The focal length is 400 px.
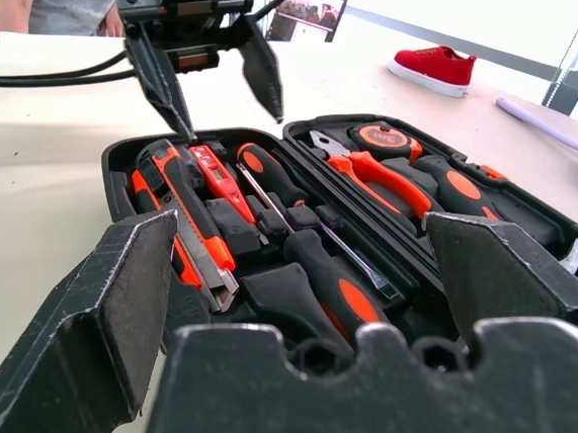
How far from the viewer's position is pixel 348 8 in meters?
1.12

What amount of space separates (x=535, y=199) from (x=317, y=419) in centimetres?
32.7

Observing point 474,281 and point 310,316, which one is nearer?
point 474,281

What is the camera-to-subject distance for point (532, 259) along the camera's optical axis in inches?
2.67

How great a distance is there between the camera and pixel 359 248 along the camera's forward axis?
0.817ft

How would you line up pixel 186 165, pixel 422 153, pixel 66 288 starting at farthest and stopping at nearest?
pixel 422 153 → pixel 186 165 → pixel 66 288

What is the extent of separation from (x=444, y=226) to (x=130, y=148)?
264mm

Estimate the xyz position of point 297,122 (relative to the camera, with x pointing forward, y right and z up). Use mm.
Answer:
(372, 8, 88)

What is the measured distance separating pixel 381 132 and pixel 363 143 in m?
0.04

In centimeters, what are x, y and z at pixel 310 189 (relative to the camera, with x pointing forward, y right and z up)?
(29.0, 1.6, 2.0)

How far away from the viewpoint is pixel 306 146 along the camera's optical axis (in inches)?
13.70

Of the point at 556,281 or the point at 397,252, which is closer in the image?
the point at 556,281

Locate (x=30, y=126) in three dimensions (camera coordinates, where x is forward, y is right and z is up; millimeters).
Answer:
(354, -236, 82)

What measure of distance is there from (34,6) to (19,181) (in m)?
0.91

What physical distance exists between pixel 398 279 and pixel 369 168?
12.0 cm

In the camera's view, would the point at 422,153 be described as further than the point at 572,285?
Yes

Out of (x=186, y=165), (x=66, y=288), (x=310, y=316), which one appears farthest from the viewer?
(x=186, y=165)

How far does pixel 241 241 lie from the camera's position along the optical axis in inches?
9.11

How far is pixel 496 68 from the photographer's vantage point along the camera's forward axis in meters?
0.91

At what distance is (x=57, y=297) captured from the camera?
0.197ft

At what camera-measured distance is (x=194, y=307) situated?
0.19 metres

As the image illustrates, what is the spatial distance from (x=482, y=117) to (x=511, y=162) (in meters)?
0.15

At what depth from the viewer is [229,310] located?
0.20 metres
